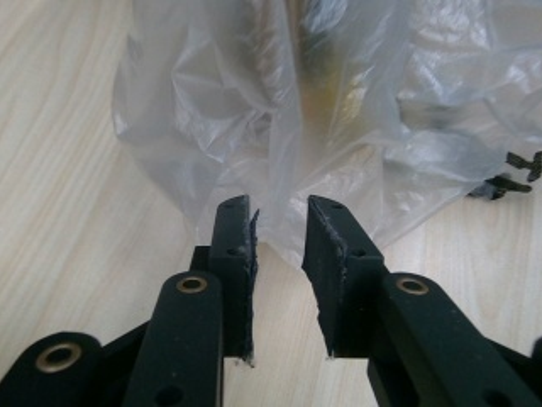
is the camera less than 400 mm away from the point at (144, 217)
Yep
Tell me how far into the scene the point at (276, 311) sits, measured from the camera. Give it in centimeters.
The camera is 18.9 cm from the point at (276, 311).
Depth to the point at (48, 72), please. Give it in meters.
The point at (48, 72) sits about 0.240 m away.
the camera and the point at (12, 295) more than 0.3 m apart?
Nope
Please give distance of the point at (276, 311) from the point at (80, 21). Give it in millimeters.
That's roughly 246 mm.
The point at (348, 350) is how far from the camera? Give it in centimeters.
Close to 8.2 cm.
